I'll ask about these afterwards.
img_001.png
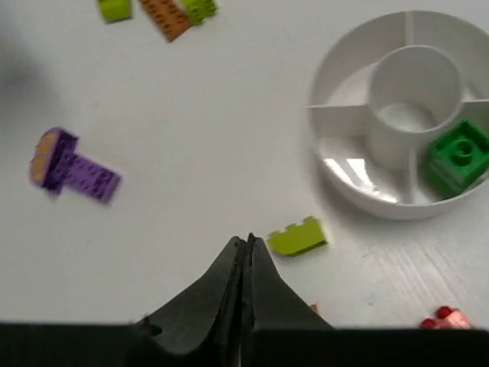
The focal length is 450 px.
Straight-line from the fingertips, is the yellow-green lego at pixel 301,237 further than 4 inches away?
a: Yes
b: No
a
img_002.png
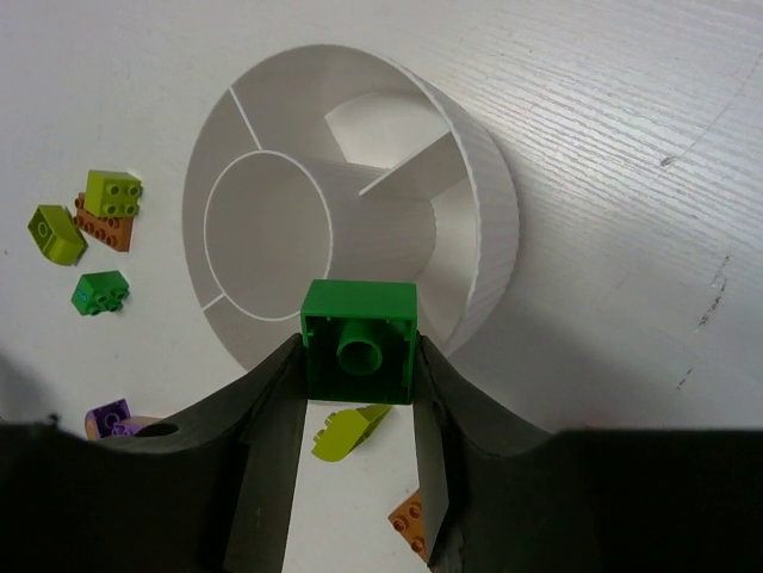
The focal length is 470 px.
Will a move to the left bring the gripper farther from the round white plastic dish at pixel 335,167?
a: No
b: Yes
a
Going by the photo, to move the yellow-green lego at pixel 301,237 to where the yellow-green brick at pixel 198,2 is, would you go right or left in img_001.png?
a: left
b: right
a
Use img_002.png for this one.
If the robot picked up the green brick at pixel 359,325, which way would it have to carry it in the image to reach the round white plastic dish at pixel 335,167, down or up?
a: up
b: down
a
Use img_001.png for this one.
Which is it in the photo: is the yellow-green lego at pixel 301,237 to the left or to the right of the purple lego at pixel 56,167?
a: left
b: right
b
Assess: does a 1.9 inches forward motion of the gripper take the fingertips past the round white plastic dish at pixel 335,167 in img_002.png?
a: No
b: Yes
a
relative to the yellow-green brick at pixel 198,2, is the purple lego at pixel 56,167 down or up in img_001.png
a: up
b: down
b
